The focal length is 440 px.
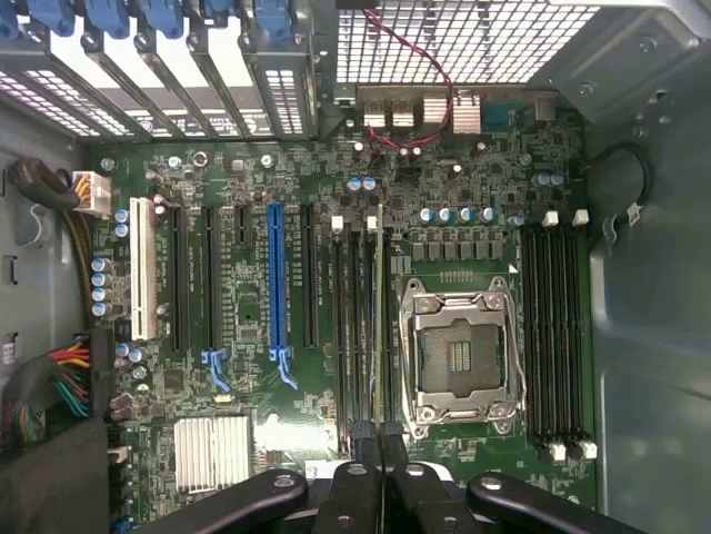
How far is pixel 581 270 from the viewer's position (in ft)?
0.96

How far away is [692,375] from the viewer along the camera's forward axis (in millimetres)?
213

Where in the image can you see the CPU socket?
(458, 350)

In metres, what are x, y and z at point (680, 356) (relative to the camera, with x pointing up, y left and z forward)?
(-0.043, -0.166, 0.220)

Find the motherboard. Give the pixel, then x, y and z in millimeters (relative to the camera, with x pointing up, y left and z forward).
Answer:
(250, 384), at (-71, 66, 278)

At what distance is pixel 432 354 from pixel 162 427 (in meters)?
0.18

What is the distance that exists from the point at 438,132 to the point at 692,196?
0.460ft

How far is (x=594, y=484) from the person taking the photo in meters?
0.29

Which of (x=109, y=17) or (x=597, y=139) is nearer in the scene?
(x=109, y=17)

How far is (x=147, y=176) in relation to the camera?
0.877 ft

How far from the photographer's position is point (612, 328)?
277 millimetres

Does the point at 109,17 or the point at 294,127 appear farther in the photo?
the point at 294,127

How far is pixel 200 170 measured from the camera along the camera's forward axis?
0.28 m

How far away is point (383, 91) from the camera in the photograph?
0.26m

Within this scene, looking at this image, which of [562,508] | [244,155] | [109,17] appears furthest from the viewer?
[244,155]

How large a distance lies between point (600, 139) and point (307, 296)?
0.21m

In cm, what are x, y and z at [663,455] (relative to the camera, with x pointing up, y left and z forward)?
(-9.9, -16.6, 23.3)

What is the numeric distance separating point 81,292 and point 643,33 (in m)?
0.32

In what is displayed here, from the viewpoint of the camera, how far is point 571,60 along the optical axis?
0.22m
